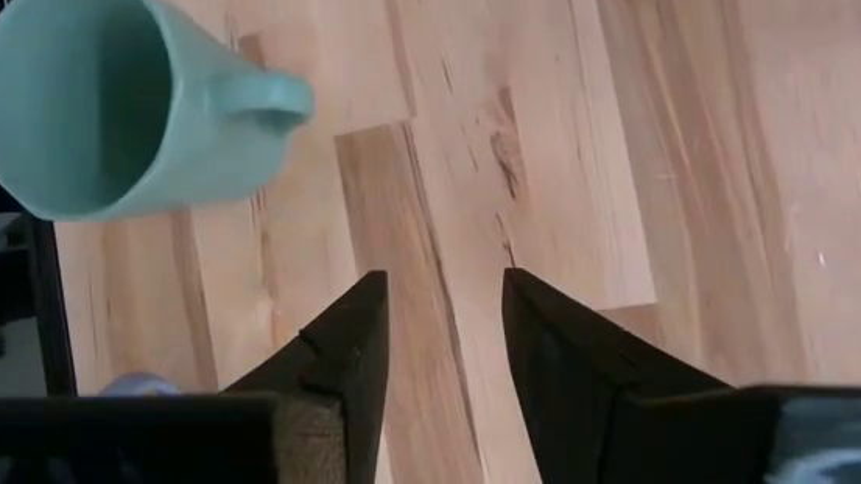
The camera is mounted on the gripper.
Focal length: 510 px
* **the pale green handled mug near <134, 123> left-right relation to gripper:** left
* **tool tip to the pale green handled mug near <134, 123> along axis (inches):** 5.7
